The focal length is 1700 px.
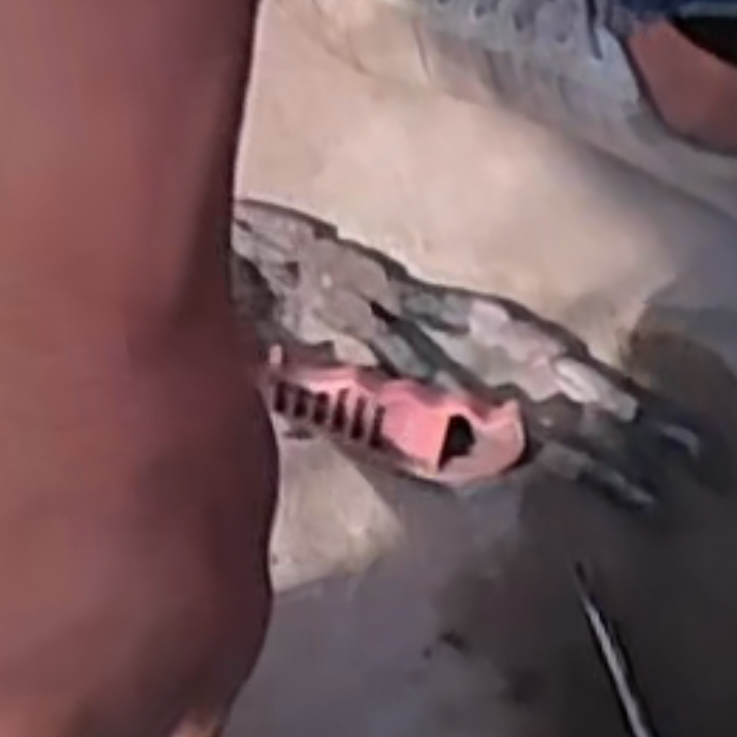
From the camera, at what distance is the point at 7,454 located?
0.261m

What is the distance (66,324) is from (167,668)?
2.51 inches

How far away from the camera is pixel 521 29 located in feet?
2.112

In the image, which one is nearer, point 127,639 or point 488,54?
point 127,639

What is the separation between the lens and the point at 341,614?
629 millimetres

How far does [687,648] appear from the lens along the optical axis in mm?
634

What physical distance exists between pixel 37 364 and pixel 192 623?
0.053m

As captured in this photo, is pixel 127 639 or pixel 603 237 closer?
pixel 127 639

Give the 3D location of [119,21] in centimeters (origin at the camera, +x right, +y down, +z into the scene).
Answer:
(-3.5, -4.9, 23.9)

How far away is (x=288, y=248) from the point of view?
0.657 m

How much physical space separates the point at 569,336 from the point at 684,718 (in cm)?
14.8

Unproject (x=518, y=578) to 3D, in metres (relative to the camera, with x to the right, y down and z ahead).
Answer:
(0.054, 0.077, 0.638)

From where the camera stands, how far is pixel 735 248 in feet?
2.259

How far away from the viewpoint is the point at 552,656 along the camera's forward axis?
630 millimetres

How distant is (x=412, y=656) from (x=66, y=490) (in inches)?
14.95

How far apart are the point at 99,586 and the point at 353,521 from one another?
373 mm

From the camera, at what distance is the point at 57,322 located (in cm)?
25.4

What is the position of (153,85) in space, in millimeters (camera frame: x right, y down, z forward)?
(-31, -41, 244)

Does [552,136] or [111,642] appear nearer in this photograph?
[111,642]

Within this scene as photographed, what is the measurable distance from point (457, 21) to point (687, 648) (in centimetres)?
24.7

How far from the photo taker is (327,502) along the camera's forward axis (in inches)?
25.23
